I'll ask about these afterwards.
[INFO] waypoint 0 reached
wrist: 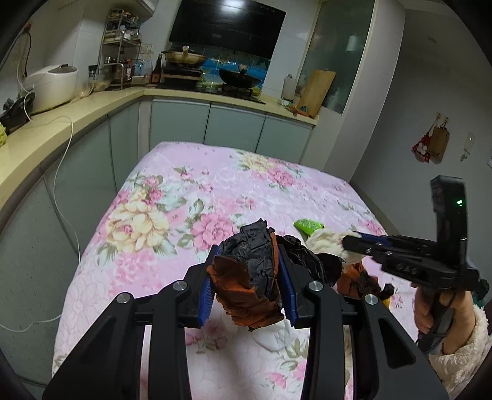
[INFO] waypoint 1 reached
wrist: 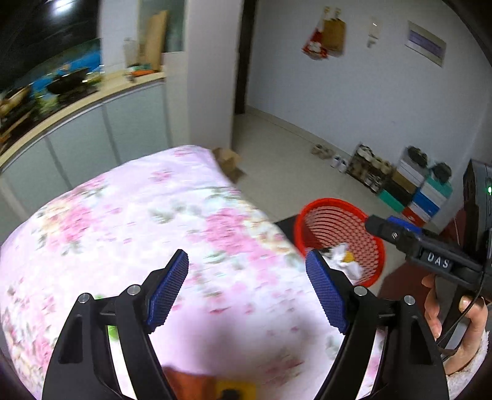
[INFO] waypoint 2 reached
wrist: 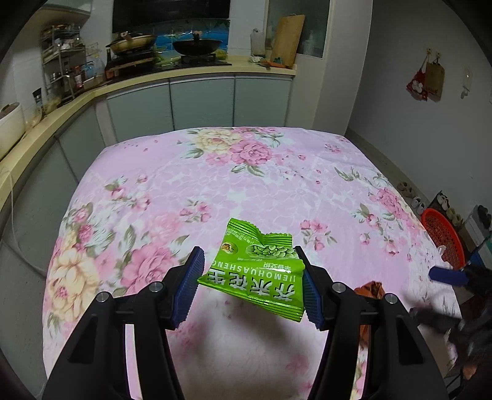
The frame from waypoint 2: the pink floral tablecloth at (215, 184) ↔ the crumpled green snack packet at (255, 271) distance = 210 millimeters.
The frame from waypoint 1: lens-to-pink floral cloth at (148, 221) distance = 285 millimeters.
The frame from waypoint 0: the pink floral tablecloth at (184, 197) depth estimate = 337 millimeters.
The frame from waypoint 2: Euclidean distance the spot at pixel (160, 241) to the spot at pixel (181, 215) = 45 millimeters.
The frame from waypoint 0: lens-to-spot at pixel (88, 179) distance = 469 millimeters.
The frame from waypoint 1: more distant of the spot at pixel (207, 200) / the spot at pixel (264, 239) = The spot at pixel (207, 200).
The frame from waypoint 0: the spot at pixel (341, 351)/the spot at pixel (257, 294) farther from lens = The spot at pixel (257, 294).
